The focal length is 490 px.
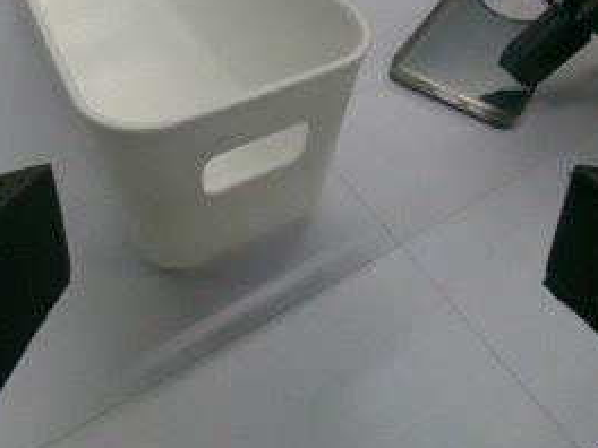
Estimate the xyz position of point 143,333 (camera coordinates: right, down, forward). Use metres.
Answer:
(-0.063, 0.044, 0.195)

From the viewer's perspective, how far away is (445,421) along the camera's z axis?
187mm

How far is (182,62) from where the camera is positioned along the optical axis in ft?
0.94

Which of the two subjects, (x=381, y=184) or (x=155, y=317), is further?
(x=381, y=184)

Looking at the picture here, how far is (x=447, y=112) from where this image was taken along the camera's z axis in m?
0.28

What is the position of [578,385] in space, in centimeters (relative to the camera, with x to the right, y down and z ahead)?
(11.1, 6.5, 20.0)

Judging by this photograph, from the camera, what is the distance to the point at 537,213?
0.25 m

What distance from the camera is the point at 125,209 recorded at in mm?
174

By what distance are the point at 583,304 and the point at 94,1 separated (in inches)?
13.14

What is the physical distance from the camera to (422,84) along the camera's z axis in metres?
0.29

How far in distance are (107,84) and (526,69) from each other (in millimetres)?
236

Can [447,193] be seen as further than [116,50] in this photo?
No

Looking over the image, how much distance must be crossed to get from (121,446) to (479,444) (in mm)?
130

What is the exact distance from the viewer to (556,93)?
0.987ft

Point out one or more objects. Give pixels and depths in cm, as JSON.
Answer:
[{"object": "long white plastic bin", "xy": [184, 78], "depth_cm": 27.9}]

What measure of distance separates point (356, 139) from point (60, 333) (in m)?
0.17

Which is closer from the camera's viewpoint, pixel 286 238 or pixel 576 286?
pixel 576 286

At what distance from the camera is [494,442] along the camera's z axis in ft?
0.61
